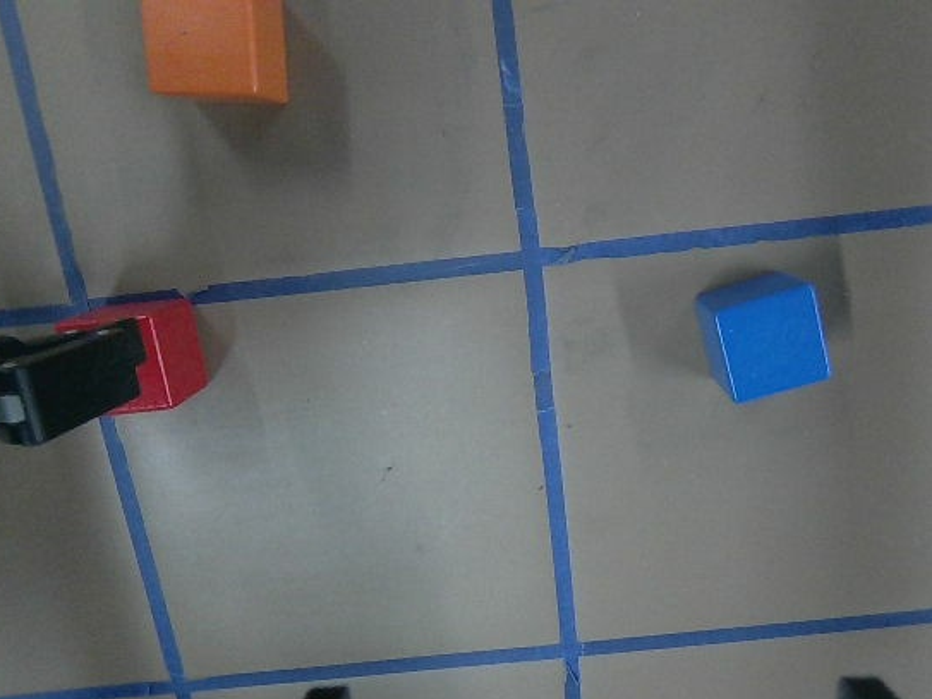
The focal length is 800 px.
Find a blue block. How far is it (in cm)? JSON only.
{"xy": [761, 322], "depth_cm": 38.2}
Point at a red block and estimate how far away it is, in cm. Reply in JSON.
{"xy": [174, 370], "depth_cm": 40.1}
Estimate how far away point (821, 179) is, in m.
0.411
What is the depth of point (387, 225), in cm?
41.7
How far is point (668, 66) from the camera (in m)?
0.396
